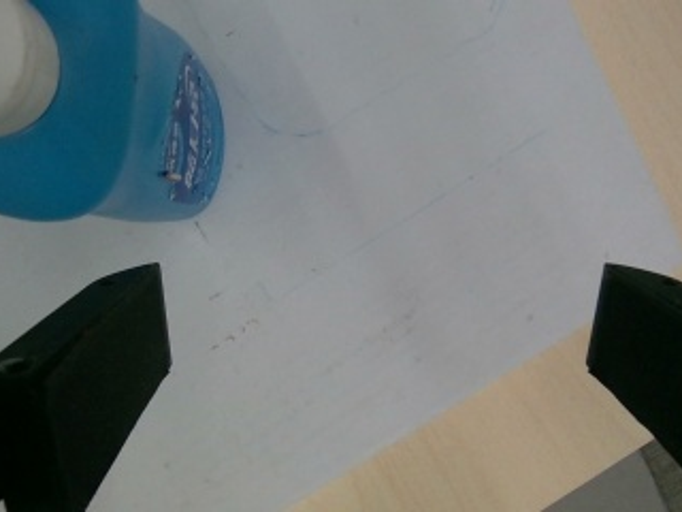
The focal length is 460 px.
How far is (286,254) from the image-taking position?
28.6 cm

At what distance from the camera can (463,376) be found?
0.308 meters

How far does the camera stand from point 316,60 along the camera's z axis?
0.275 m

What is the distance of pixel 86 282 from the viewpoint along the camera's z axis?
27.6 cm

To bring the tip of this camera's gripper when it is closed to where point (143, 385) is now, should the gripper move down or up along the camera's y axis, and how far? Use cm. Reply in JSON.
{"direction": "down", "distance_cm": 1.8}

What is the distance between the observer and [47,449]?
6.0 cm

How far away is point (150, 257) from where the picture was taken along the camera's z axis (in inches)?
10.96

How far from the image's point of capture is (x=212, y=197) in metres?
0.270

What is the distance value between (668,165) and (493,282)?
5.94 inches

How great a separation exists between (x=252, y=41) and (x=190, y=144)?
10.8cm

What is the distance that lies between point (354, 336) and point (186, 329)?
105mm

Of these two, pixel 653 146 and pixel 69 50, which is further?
pixel 653 146

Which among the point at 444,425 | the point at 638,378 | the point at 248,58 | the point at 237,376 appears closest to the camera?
the point at 638,378

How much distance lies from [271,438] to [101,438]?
0.243 metres

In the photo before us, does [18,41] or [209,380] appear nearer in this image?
[18,41]

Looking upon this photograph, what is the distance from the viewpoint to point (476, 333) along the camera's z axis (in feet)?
1.002

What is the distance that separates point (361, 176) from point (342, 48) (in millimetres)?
77

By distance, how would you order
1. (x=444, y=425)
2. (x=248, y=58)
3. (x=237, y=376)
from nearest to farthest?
1. (x=248, y=58)
2. (x=237, y=376)
3. (x=444, y=425)

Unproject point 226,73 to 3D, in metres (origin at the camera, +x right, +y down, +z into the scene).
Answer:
(-0.067, -0.107, 0.271)

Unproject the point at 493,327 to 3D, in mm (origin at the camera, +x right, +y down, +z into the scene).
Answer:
(100, 47, 306)

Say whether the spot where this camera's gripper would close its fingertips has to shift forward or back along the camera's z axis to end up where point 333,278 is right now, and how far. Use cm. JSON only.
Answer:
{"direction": "forward", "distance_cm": 17.9}

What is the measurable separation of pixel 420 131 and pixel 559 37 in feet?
0.347

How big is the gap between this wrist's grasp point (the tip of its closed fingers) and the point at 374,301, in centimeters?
18.5

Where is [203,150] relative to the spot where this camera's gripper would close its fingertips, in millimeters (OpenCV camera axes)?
(-74, -57, 109)

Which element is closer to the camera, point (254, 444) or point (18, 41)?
point (18, 41)

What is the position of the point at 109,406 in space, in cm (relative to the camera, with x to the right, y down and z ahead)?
(-3.7, 2.4, 7.4)

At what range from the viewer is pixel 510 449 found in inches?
12.66
